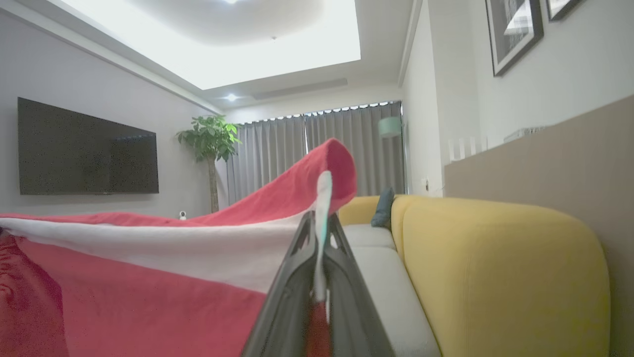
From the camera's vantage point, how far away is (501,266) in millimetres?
494

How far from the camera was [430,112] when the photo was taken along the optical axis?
1985mm

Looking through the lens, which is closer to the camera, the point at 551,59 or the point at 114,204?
the point at 551,59

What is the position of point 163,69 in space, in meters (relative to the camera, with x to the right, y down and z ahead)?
(-1.807, -1.516, 2.800)

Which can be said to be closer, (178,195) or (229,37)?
(229,37)

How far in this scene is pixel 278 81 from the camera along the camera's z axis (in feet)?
11.60

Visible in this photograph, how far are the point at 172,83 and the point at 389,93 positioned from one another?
304.3cm

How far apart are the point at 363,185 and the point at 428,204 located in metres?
2.75

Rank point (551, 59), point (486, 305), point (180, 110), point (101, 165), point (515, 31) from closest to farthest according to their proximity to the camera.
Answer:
point (486, 305) < point (551, 59) < point (515, 31) < point (101, 165) < point (180, 110)

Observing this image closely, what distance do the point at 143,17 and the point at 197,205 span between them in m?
2.25

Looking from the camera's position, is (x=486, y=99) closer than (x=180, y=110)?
Yes

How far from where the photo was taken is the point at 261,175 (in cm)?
423.2

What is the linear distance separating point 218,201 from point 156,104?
1534 millimetres

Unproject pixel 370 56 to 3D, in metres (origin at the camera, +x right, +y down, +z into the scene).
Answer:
(0.655, -1.758, 3.001)

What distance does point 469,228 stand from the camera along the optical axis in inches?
22.01

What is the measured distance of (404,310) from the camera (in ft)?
2.55

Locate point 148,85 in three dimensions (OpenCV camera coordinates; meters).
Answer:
(-1.998, -1.345, 2.830)

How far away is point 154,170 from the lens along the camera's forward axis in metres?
2.79

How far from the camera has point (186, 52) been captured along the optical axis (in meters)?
2.69

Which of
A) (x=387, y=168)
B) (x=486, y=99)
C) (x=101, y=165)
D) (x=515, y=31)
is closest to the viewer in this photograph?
(x=515, y=31)

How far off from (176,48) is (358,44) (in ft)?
6.63

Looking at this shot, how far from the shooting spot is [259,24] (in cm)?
233.5

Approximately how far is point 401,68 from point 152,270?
3721 mm
